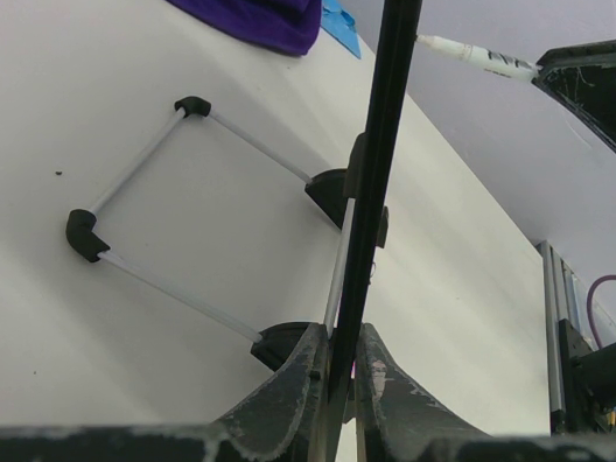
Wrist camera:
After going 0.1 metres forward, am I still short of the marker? Yes
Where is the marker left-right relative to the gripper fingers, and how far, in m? Right: 0.082 metres
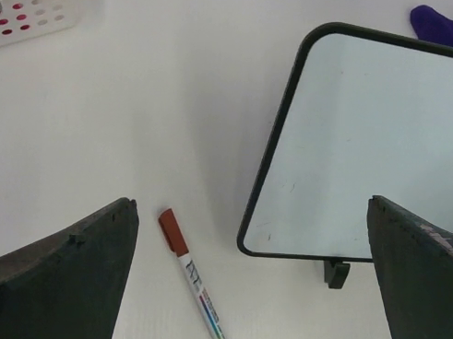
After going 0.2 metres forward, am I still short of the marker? No
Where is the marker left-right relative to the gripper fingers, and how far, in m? Left: 0.069 metres
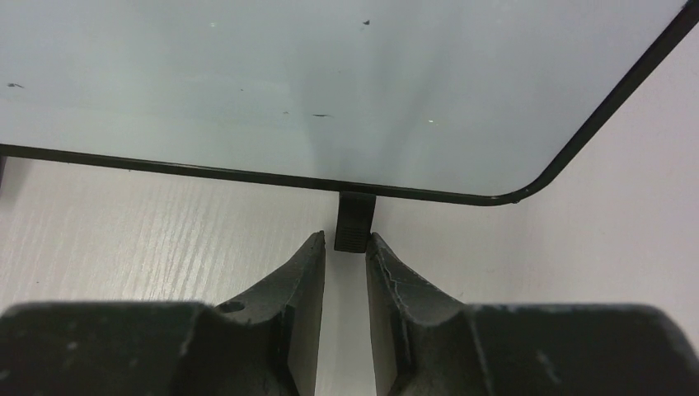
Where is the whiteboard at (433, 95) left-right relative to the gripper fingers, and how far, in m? Right: 0.028 metres
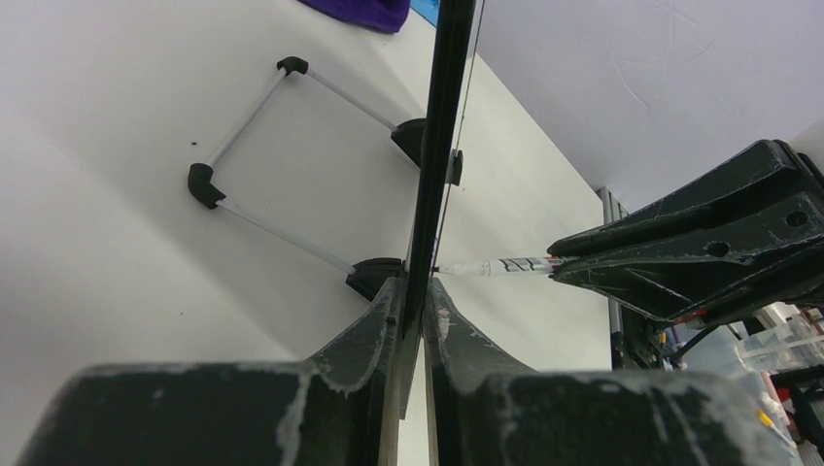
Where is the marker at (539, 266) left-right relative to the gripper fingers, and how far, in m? Right: 0.072 metres
